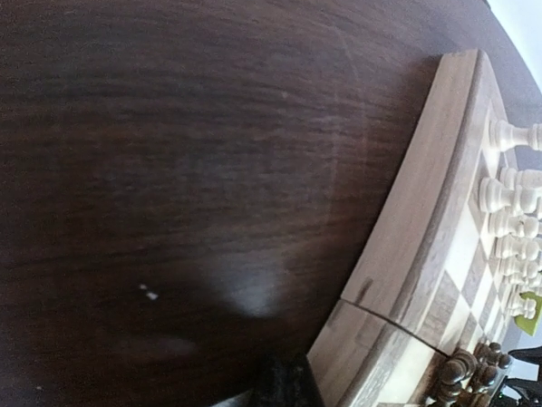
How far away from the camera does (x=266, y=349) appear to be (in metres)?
0.09

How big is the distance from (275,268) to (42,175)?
2.59 inches

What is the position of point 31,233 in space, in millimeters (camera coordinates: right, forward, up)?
(-51, 51, -6)

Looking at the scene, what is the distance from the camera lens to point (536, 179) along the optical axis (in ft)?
0.40

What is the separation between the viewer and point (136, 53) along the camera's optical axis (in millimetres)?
59

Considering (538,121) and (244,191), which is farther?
(538,121)

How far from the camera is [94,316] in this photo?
6.0cm

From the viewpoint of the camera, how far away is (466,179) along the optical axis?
10.3 centimetres

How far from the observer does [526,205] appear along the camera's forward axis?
112mm

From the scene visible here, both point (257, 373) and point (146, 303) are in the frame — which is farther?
point (257, 373)

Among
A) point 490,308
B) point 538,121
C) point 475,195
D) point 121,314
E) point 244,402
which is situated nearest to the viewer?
point 121,314

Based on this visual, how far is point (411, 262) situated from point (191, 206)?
0.07m

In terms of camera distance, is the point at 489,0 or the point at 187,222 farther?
the point at 489,0

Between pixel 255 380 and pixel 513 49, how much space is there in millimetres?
403

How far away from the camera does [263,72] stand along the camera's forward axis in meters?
0.08

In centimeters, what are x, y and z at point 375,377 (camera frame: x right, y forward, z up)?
(3.3, 8.2, -5.5)

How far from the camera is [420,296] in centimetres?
8.9

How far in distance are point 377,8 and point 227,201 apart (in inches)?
3.85

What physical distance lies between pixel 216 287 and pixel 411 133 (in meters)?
0.10

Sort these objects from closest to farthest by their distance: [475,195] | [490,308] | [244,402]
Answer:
[244,402] → [475,195] → [490,308]

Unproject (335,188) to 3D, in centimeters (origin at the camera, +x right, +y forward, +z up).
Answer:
(2.1, 9.8, 0.5)

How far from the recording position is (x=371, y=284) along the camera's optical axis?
0.311 feet

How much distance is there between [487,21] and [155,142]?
0.923 ft
